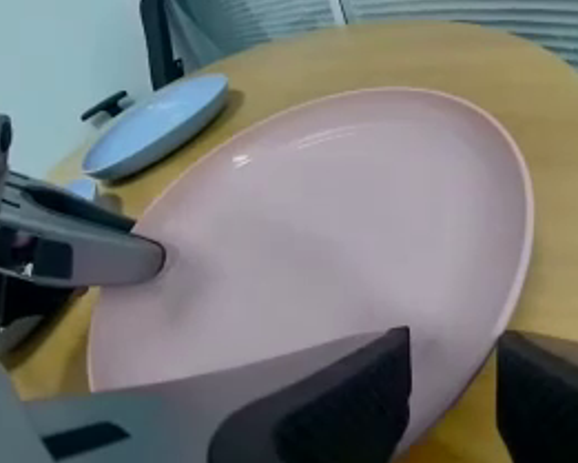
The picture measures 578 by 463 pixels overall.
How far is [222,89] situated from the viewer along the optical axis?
490mm

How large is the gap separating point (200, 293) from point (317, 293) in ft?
0.24

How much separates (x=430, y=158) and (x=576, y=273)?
0.319 ft

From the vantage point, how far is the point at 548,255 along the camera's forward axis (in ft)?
0.44

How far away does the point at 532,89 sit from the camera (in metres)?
0.23

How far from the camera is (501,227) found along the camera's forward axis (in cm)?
12.0

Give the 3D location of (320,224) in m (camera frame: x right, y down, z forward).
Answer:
(0.017, -0.004, 0.195)

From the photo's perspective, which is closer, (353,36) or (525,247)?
(525,247)

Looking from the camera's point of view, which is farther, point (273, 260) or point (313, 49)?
point (313, 49)

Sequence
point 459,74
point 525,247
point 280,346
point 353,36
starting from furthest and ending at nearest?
point 353,36, point 459,74, point 280,346, point 525,247

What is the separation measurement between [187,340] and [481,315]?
0.495 feet

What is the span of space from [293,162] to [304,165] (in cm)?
1.0

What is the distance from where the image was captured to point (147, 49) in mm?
1665

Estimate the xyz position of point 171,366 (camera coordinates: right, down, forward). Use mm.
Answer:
(-64, 70, 189)

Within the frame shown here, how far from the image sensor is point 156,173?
434 millimetres

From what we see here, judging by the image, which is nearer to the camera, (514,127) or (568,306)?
(568,306)

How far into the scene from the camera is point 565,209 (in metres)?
0.14

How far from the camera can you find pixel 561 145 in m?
0.17

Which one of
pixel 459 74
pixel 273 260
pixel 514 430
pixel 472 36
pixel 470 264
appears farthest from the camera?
pixel 472 36

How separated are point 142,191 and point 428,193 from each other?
13.86 inches

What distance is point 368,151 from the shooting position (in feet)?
0.65

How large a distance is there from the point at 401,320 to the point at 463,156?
0.09 meters

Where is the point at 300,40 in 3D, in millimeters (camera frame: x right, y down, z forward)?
(-3, -401, 674)
